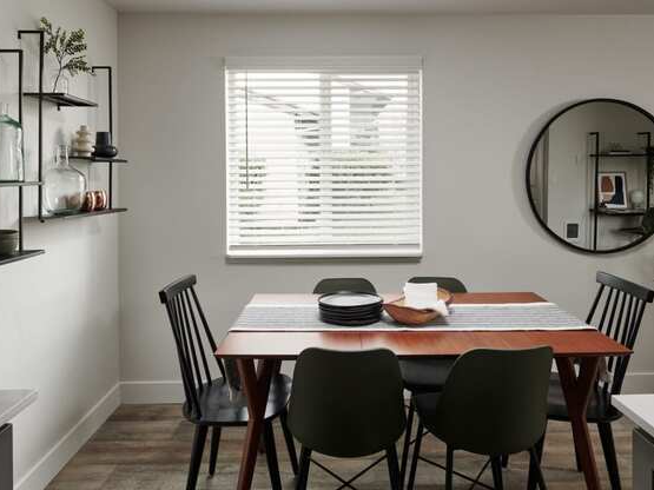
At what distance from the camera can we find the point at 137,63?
12.4 feet

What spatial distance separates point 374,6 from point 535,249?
181 cm

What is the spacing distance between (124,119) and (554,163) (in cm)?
271

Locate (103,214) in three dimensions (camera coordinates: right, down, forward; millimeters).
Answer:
(-1239, -166, 3379)

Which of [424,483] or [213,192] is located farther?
[213,192]

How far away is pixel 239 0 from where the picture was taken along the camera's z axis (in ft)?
11.5

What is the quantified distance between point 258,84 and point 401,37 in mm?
940

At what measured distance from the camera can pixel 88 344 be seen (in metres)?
3.43

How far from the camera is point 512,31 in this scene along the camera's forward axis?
380 centimetres

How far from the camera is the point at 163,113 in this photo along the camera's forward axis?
3.81 meters

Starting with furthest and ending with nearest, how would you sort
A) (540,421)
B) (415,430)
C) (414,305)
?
(415,430) → (414,305) → (540,421)

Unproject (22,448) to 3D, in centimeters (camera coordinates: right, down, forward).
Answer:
(-132, 88, 265)

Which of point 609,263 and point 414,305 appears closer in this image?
point 414,305

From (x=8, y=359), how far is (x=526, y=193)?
3.02 m

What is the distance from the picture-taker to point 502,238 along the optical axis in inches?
153

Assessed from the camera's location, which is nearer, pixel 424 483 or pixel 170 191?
pixel 424 483

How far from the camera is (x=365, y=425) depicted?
2.09 metres

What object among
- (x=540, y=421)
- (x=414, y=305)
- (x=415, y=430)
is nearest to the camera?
(x=540, y=421)

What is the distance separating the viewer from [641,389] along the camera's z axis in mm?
3935

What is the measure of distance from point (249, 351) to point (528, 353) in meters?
0.98

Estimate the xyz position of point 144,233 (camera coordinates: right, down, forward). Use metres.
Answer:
(-1.15, -0.07, 3.86)

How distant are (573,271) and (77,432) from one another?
3.09 meters

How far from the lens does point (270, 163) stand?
388cm
